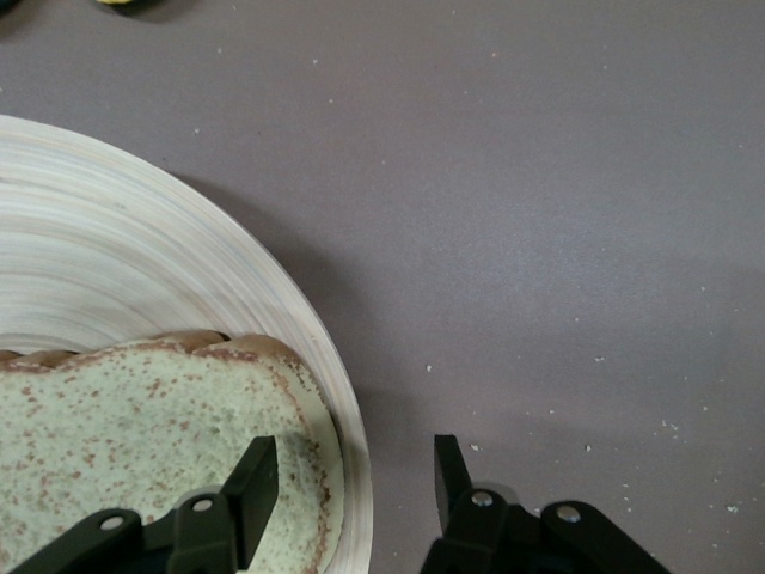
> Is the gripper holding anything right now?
No, its two black fingers are apart with nothing gripped between them.
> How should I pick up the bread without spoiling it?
Gently, without squashing it.
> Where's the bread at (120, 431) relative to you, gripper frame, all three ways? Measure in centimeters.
left by 8.1 / up by 1.1 / back by 0.3
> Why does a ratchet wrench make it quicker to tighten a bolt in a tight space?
It turns the bolt in one direction and swings back freely, so you don't have to lift it off and reposition it.
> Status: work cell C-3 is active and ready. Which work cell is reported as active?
The active work cell is C-3.
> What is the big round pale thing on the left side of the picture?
It's a round plate or board with a pale, wood-like streaked surface.
